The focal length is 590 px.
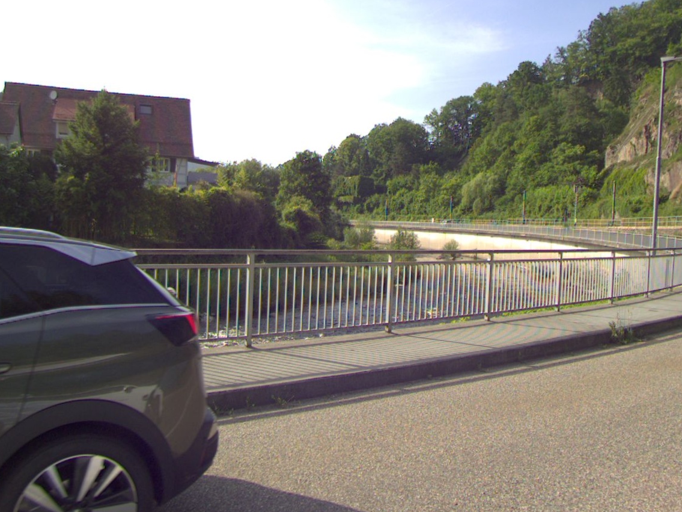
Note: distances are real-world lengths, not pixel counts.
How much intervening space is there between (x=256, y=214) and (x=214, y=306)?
48.1m

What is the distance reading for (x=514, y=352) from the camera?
27.9ft

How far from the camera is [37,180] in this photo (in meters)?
38.4

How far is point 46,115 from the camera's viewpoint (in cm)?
5453

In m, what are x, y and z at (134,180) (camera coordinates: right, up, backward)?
(-15.20, 5.37, -42.74)

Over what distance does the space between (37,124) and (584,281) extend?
177 ft

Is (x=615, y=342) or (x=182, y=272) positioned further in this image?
(x=615, y=342)

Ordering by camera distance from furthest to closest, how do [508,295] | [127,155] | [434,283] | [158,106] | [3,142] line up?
[158,106]
[3,142]
[127,155]
[508,295]
[434,283]

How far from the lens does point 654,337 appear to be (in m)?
10.4

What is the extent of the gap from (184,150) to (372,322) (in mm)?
52055

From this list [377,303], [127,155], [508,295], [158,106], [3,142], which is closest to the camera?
[377,303]

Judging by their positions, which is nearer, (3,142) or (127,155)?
(127,155)

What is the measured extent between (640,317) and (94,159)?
3675 cm

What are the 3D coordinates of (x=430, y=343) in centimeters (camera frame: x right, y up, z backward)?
(121, -114, -818)

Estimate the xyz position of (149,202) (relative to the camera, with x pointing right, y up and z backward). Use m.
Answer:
(-14.34, 3.84, -43.62)

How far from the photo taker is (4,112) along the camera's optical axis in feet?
145

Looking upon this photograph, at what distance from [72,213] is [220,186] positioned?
1245cm

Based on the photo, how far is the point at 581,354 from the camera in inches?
350

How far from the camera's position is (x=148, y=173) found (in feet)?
158

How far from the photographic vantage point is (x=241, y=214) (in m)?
50.4

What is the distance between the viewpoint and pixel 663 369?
7742 millimetres

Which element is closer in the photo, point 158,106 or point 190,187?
point 190,187

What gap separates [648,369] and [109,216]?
3964cm
